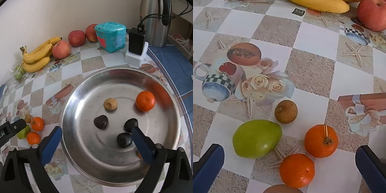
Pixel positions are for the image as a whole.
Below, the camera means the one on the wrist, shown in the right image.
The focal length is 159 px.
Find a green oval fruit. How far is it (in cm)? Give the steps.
Position in the image: (257, 138)
Endpoints: (257, 119), (257, 158)
Size in the image = 158 − 119 = 39 px
True size ≈ 3.9 cm
Distance from the camera = focal length × true size / size in the image = 159 × 3.9 / 39 = 15.9 cm
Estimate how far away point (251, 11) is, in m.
0.253
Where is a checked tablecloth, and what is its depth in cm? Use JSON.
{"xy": [311, 69], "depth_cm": 21.6}
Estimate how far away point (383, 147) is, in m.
0.182
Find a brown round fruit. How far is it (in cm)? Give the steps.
Position in the image: (286, 111)
Endpoints: (283, 100), (288, 123)
Size in the image = √((288 − 283)² + (123 − 100)²) = 24 px
True size ≈ 2.6 cm
Distance from the camera = focal length × true size / size in the image = 159 × 2.6 / 24 = 17.2 cm
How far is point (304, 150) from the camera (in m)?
0.176
